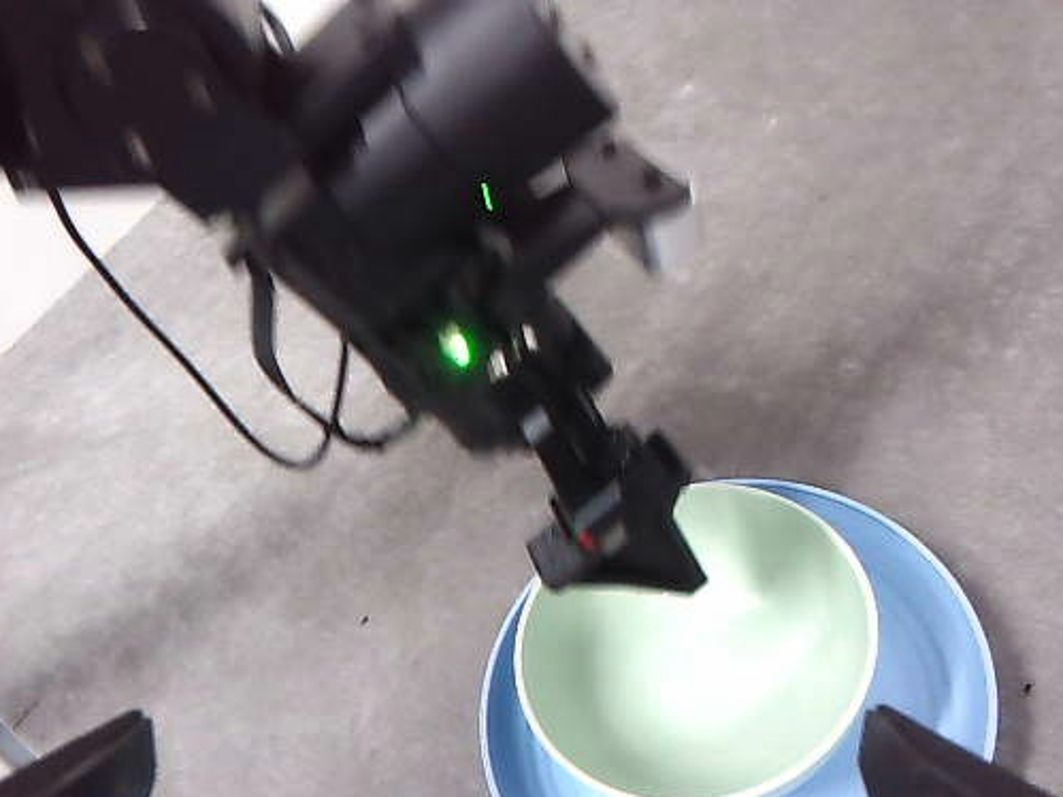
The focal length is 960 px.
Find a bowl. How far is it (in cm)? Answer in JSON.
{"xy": [710, 697], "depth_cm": 39.8}
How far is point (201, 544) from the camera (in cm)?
56.6
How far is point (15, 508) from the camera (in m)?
0.652
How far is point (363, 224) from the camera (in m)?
0.255
